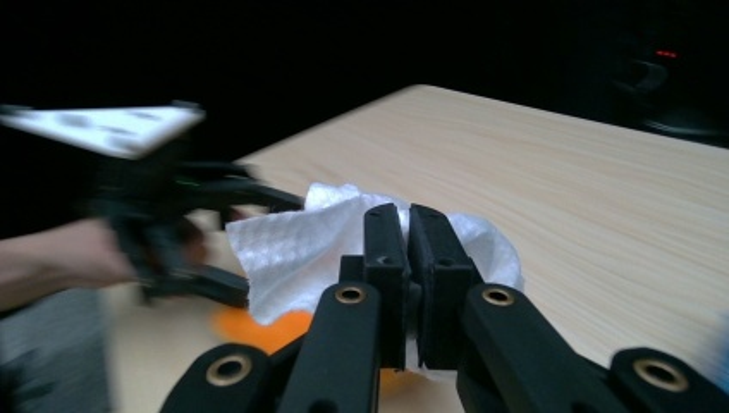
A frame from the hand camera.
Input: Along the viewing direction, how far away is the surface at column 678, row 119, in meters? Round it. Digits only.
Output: 1.56
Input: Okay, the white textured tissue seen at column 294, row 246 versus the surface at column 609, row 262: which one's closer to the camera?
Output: white textured tissue seen at column 294, row 246
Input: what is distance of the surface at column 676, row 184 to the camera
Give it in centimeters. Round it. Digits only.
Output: 37
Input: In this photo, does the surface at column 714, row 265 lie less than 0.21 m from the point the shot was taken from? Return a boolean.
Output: False
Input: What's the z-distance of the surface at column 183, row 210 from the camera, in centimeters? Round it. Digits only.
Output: 28
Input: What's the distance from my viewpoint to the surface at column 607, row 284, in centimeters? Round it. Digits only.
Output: 28
